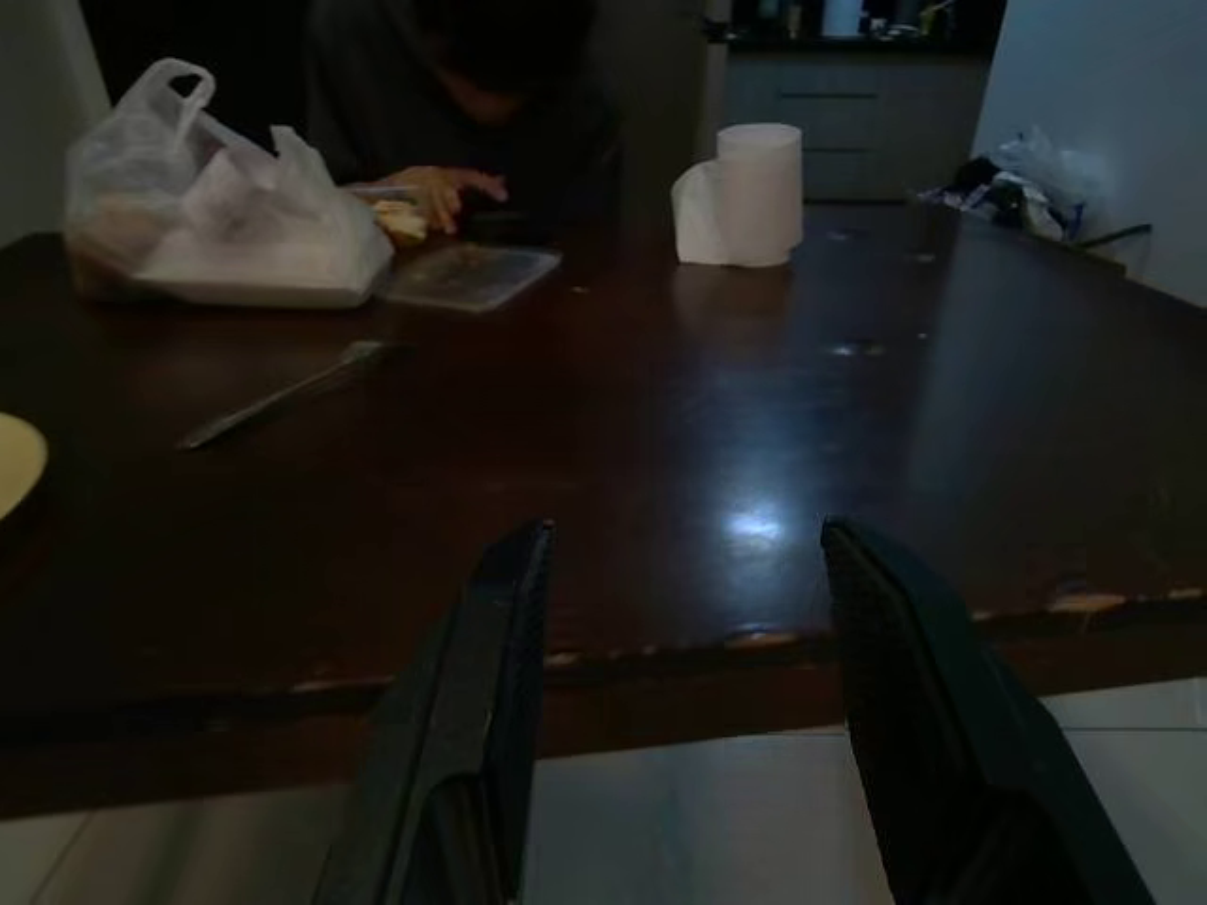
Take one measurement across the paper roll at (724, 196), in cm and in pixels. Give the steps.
Physical size ≈ 13.0 cm
Edges: (670, 196), (802, 196)
Size in the image = 802 − 670 = 132 px
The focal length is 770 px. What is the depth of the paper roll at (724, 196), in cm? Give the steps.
Distance = focal length × physical size / size in the image = 770 × 13.0 / 132 = 75.8 cm
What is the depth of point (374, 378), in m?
0.49
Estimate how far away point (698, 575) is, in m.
0.30
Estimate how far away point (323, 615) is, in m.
0.28
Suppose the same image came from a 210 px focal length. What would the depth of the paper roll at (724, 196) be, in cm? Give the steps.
Distance = focal length × physical size / size in the image = 210 × 13.0 / 132 = 20.7 cm
